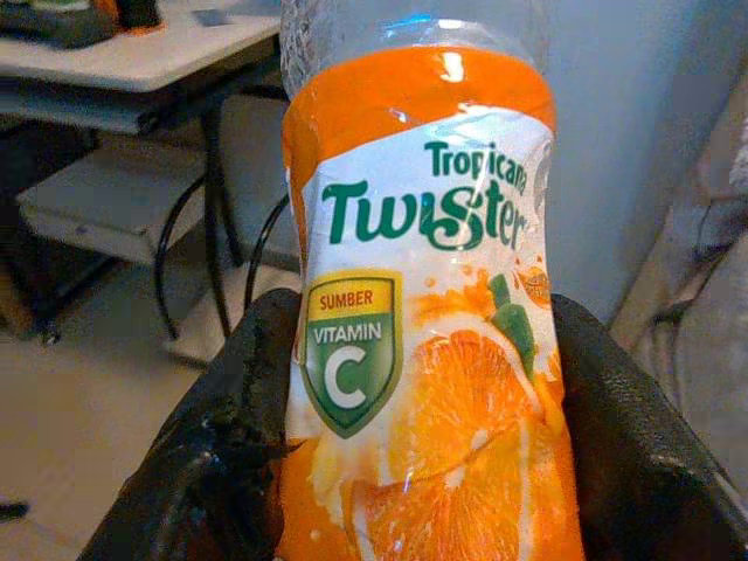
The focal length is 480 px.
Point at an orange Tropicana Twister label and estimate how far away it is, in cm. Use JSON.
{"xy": [421, 338], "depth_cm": 6.6}
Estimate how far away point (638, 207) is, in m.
0.865
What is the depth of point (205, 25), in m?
0.711
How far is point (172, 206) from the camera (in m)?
0.945
